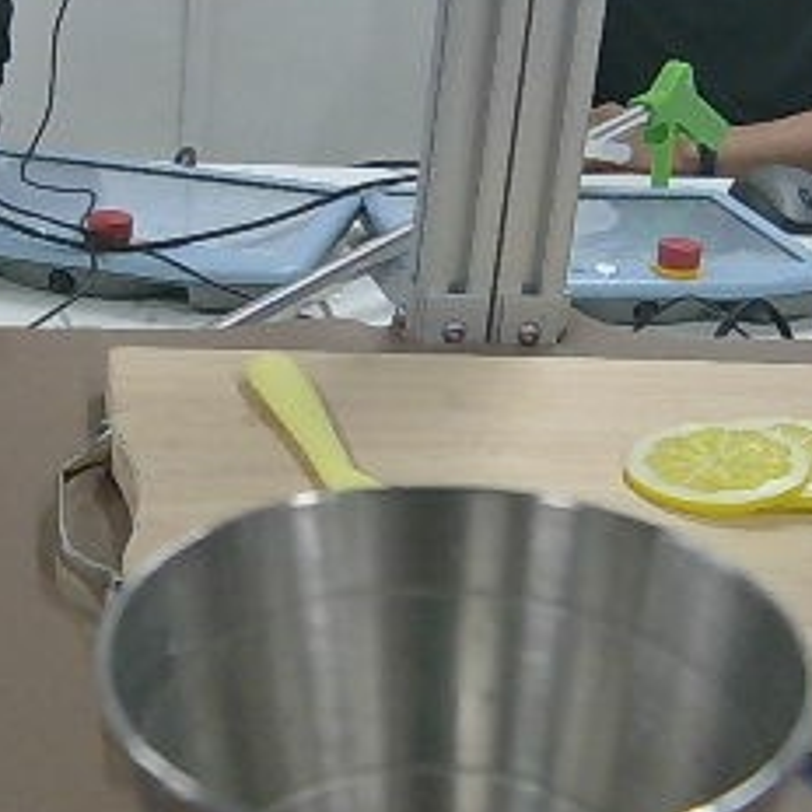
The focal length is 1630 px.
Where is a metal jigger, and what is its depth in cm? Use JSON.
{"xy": [463, 743], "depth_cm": 16.2}
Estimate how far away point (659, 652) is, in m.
0.154
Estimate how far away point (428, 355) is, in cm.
66.2
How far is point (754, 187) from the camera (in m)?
1.341
